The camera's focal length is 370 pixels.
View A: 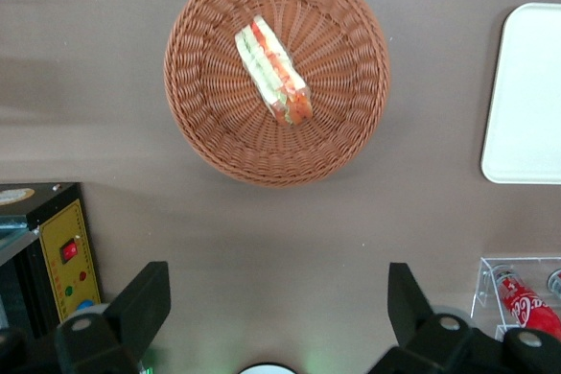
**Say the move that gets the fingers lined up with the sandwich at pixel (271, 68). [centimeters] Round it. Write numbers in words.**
left: three centimetres; up: ten centimetres

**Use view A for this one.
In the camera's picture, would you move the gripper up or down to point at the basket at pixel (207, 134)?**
up

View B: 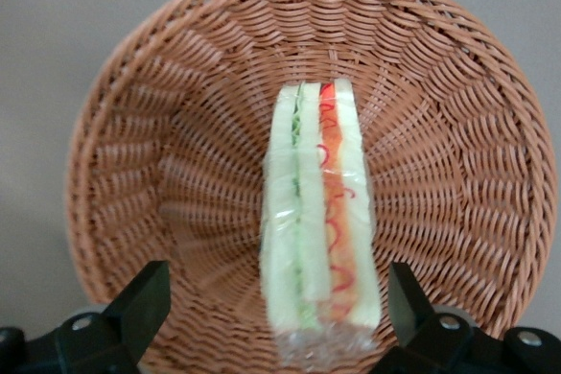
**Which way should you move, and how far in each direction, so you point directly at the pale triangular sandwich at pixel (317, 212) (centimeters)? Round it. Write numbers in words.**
right: two centimetres; up: two centimetres

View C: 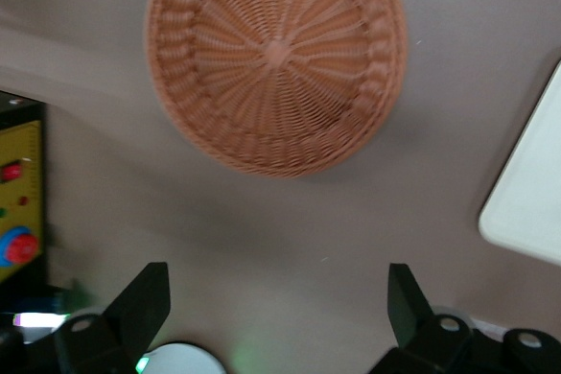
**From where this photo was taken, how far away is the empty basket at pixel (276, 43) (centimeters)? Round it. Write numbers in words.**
forty-five centimetres

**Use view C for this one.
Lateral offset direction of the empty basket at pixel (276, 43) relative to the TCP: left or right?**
left

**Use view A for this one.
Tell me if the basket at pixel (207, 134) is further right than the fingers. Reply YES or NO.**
NO

